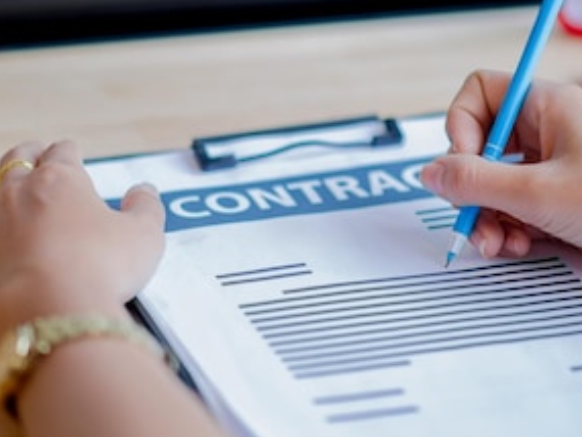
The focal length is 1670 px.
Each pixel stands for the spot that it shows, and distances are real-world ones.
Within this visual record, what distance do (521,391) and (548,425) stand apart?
27 mm

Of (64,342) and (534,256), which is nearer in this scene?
(64,342)

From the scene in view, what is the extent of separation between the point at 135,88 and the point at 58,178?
0.71ft

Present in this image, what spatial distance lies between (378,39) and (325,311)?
0.38m

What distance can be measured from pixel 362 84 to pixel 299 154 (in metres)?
0.13

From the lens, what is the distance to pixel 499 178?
855mm

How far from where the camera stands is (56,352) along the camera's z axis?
0.74 m

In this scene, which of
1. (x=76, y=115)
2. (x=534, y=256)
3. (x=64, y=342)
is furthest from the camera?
(x=76, y=115)

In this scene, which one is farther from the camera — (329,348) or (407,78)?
(407,78)

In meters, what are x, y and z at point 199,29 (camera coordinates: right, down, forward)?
(-0.07, -0.13, 1.19)

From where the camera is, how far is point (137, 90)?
42.5 inches

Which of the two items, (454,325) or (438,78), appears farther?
(438,78)

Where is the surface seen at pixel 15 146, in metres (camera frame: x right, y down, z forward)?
(-0.16, -0.04, 1.00)

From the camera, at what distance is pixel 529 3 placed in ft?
4.05

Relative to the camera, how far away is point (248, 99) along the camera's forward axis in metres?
1.07

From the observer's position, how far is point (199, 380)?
2.53 feet

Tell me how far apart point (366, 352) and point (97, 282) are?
132 millimetres

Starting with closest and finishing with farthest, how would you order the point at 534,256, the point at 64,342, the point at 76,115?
the point at 64,342
the point at 534,256
the point at 76,115

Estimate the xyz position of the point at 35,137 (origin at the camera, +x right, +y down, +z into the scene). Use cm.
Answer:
(-15, -5, 102)

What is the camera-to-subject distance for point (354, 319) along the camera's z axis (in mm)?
821

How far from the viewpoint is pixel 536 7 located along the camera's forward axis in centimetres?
123

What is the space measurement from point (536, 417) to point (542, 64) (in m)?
0.42

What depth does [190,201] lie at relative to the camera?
3.04 ft
